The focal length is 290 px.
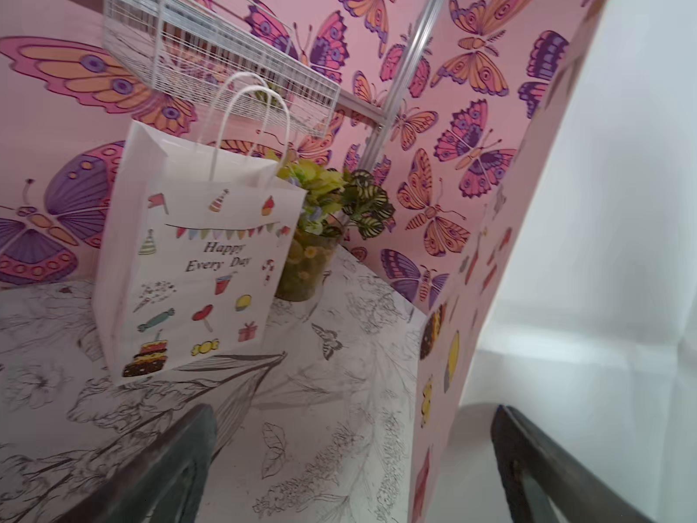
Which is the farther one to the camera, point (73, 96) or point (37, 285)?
point (37, 285)

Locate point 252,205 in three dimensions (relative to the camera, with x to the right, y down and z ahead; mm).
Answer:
(-116, -64, 358)

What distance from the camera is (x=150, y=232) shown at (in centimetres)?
28.7

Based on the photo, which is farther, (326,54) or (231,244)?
(326,54)

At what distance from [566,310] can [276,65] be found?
0.583 m

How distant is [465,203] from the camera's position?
30.11 inches

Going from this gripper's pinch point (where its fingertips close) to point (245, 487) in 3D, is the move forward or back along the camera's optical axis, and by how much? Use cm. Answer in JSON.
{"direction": "forward", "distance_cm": 24.7}

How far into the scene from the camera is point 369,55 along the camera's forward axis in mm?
697

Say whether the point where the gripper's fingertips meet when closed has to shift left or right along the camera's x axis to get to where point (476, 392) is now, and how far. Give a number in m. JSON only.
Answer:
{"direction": "right", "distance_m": 0.038}

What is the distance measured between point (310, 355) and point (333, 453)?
0.163m

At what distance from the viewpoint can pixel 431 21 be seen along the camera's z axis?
2.446 ft

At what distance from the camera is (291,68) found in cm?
54.7

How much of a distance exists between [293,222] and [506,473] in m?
0.381

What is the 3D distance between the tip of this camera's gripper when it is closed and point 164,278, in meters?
0.313

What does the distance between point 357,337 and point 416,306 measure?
31.7cm

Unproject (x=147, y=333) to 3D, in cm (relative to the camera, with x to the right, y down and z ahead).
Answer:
(-23.8, 8.0, 35.9)

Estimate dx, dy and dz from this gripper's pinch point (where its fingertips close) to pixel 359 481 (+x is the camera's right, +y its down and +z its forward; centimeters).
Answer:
(1.2, 22.6, 30.0)

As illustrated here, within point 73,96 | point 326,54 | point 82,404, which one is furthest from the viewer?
point 326,54

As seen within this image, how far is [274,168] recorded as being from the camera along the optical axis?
18.01 inches

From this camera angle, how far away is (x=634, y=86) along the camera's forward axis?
0.241 feet

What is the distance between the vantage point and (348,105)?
0.700 m

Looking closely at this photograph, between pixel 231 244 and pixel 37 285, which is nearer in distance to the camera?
pixel 231 244

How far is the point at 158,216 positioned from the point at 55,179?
0.274 metres

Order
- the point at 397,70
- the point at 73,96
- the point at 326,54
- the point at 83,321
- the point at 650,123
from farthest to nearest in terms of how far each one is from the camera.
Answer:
the point at 397,70 → the point at 326,54 → the point at 83,321 → the point at 73,96 → the point at 650,123

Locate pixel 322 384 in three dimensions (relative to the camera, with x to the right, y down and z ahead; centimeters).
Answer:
(-4.3, 19.3, 49.9)

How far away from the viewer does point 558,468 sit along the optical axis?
6.9cm

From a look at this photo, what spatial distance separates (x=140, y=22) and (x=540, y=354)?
525 millimetres
